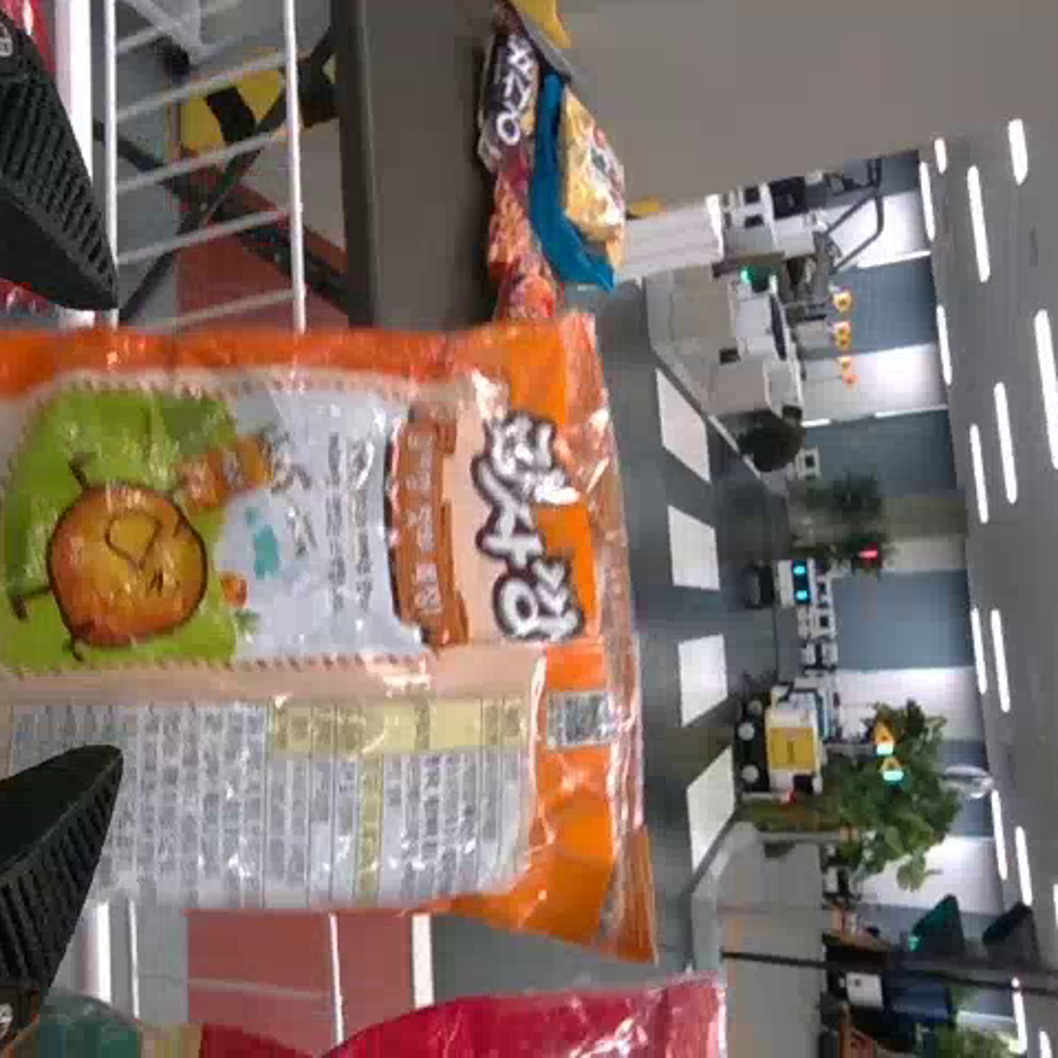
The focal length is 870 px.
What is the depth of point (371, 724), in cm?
19.9
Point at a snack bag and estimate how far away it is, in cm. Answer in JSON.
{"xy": [289, 567], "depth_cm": 19.7}
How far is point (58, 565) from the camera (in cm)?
18.8
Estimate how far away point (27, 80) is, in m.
0.12
